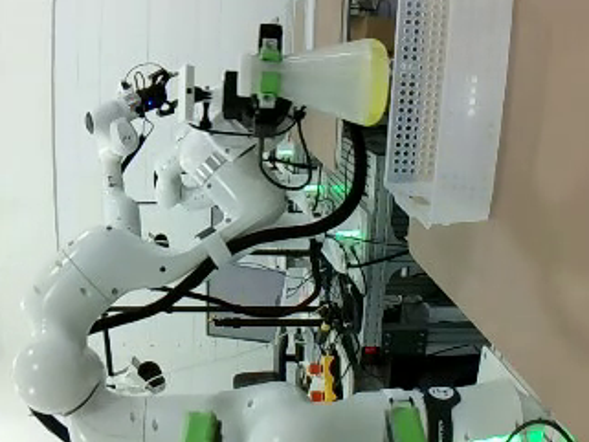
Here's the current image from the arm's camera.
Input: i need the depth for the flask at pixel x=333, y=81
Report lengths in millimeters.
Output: 772 mm
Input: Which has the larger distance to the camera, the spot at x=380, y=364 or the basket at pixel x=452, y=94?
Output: the spot at x=380, y=364
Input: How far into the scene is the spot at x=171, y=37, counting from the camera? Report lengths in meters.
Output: 4.581 m
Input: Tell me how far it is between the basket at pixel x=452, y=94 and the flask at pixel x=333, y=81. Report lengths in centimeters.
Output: 15.2 cm
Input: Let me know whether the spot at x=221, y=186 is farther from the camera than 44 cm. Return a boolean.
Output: true
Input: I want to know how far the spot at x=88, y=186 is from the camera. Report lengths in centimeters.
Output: 472.8 cm
